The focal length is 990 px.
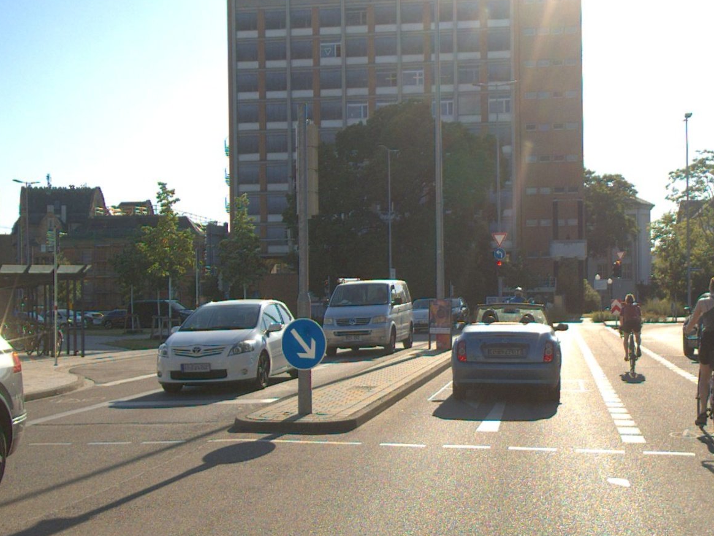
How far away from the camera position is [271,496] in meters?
7.77

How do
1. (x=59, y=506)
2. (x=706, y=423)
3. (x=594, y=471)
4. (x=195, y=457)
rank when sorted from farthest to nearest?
(x=706, y=423) > (x=195, y=457) > (x=594, y=471) > (x=59, y=506)

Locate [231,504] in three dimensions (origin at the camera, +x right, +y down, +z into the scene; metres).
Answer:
(-0.94, 1.68, 7.41)

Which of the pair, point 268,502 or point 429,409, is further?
point 429,409

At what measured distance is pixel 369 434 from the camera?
36.7 ft

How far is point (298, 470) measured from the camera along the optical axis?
29.1 ft

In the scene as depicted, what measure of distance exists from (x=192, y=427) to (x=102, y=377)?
10023 millimetres

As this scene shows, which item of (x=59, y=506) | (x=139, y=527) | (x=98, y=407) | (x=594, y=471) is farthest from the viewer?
(x=98, y=407)

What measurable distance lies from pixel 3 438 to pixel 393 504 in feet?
10.5

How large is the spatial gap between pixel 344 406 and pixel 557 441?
9.82ft

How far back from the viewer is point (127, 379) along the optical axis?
2051cm

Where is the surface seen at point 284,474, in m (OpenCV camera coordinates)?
(-0.63, 1.71, 8.63)

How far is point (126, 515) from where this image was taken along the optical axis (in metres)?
7.15

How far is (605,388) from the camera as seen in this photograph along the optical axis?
16396 millimetres

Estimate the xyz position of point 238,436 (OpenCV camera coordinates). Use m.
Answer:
(-1.31, 1.78, 10.98)

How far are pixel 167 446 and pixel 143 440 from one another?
768 millimetres

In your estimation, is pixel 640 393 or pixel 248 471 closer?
pixel 248 471

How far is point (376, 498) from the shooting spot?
7.61 metres

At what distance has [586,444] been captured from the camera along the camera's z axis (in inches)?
402

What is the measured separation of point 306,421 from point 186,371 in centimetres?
569

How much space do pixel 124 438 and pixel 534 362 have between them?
19.0 feet

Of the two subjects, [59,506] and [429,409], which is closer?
[59,506]

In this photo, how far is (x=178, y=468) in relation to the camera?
912 centimetres
